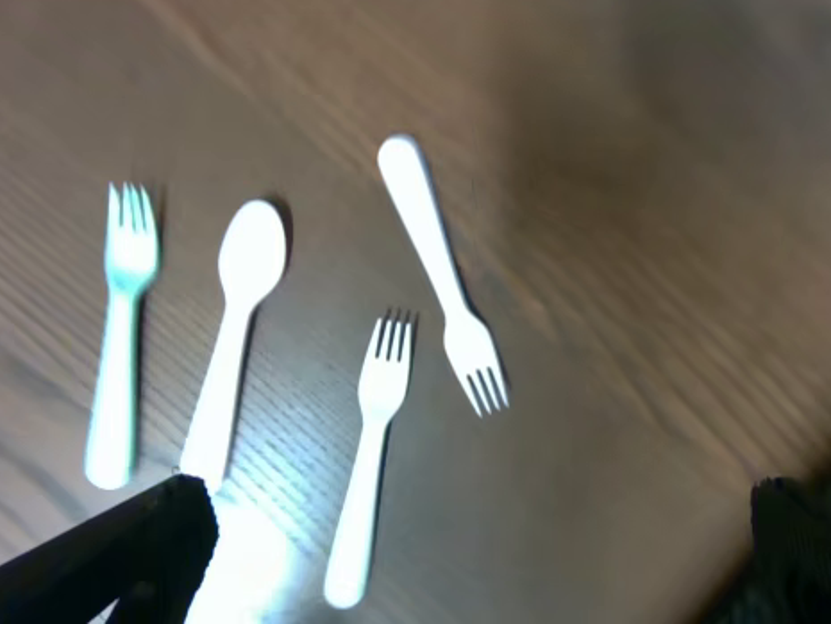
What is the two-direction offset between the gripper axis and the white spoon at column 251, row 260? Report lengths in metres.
Left by 0.122 metres / down by 0.046 metres.
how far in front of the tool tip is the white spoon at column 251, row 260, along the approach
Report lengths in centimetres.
Around 22.3 centimetres.
